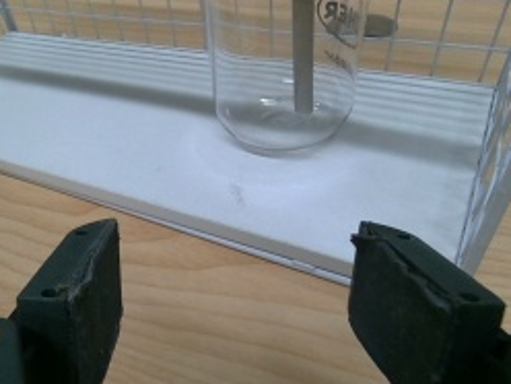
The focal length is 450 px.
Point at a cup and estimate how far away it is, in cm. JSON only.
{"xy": [283, 38], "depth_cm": 18.2}
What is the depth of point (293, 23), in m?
0.18
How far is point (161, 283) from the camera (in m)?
0.20
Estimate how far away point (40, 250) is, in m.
0.23
